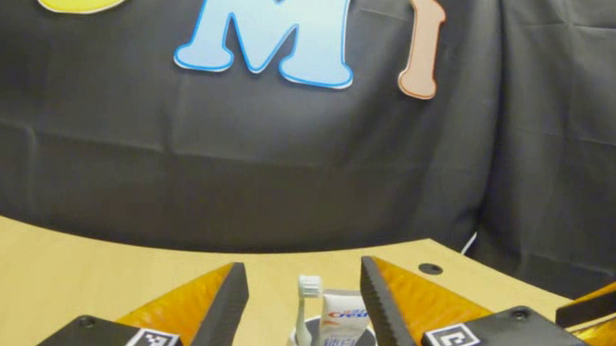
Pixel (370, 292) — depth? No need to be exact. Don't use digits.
Twelve centimetres.
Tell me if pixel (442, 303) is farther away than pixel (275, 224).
No.
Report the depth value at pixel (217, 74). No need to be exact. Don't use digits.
Sixty-one centimetres.
